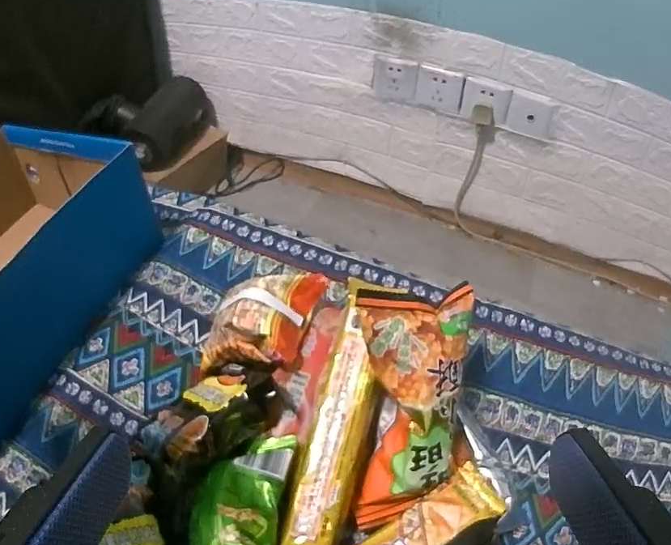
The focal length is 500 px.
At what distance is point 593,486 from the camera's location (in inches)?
3.29

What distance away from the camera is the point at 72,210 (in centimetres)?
34.0

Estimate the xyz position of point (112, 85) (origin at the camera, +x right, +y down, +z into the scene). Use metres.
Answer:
(-0.468, -0.398, 0.931)

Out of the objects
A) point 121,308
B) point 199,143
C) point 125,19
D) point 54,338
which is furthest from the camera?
point 199,143

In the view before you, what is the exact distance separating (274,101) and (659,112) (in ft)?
2.47

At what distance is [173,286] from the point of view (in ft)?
1.37

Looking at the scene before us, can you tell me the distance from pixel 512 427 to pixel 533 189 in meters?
0.65

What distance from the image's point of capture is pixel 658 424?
343 mm

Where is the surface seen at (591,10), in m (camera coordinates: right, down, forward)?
(0.394, -0.412, 0.628)

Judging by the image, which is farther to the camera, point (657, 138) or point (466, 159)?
point (466, 159)

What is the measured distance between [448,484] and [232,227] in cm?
29.8

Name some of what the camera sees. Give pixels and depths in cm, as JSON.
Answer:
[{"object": "long yellow packet", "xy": [327, 460], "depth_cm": 29.3}, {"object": "green packet", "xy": [234, 541], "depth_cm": 24.2}]

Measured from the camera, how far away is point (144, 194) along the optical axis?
41.7cm

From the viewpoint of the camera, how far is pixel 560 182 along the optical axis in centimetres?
86.4

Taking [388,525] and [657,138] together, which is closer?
[388,525]

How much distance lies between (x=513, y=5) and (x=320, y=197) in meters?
0.58

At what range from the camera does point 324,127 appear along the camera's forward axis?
3.329ft

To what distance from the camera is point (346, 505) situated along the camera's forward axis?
0.29 m
